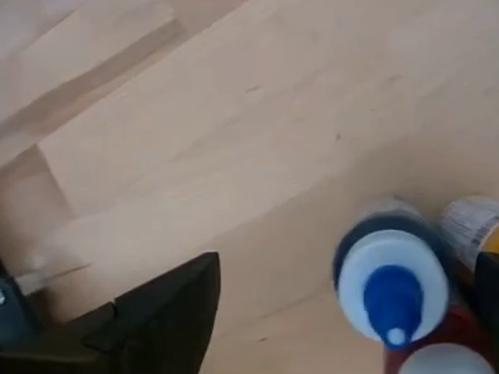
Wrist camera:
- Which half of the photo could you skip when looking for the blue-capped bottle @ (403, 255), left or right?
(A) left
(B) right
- A
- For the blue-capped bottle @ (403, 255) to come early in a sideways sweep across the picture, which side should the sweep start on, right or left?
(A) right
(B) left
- A
